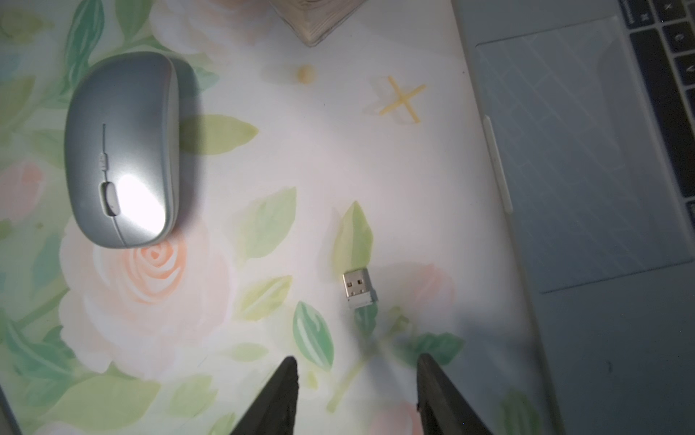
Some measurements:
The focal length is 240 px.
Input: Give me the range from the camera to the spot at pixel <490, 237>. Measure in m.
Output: 0.14
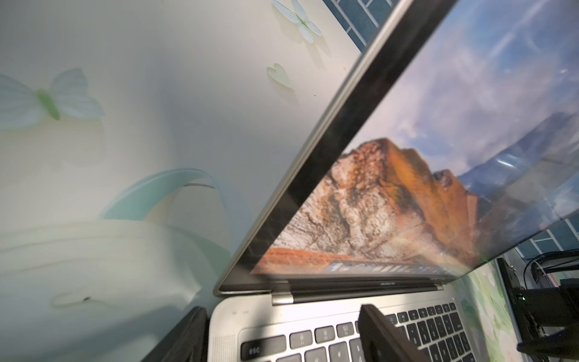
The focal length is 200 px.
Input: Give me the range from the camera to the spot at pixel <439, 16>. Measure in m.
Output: 0.04
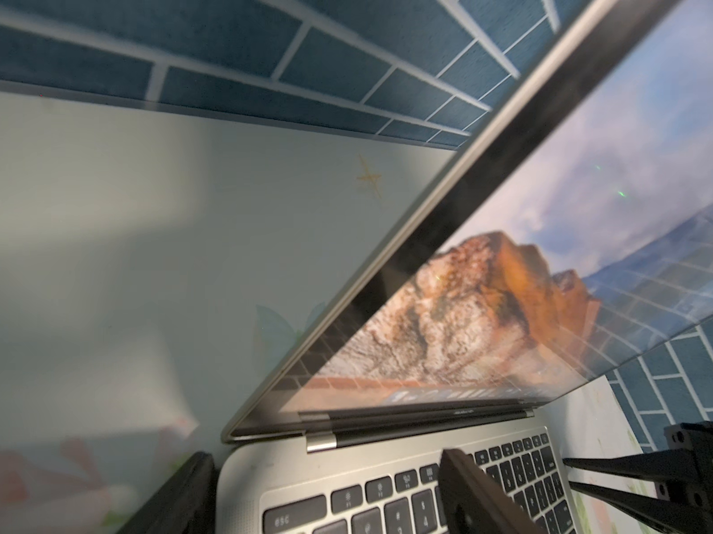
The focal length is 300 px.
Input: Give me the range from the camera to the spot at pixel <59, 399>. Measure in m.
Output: 0.07
